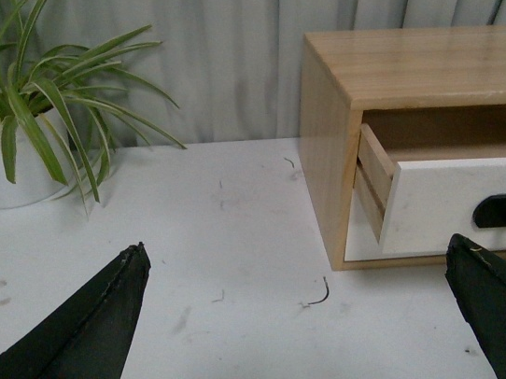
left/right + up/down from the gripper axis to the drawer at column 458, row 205 Move the gripper 137mm to the right and 89mm down.
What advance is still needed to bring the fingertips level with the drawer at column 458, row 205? 133mm ahead.
